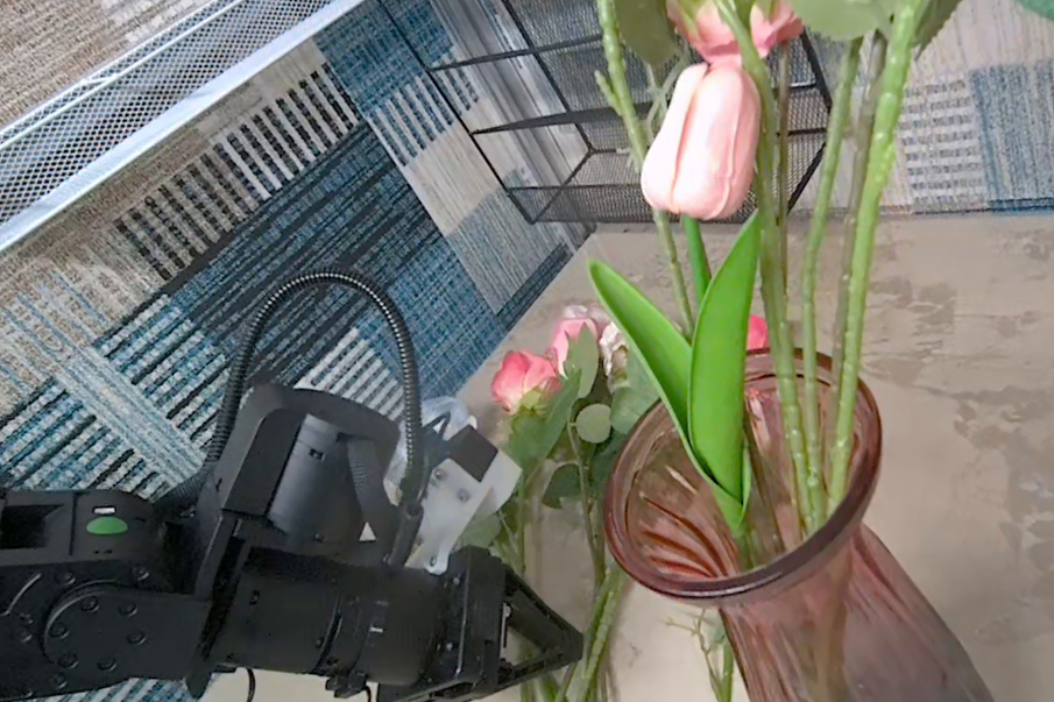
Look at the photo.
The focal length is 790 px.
Hit the vase from its left side, as seen in the image: would it move toward the picture's middle? Answer: no
The vase gets reached by a sideways scan starting at the image centre if the scan goes which way, right or left? Answer: right
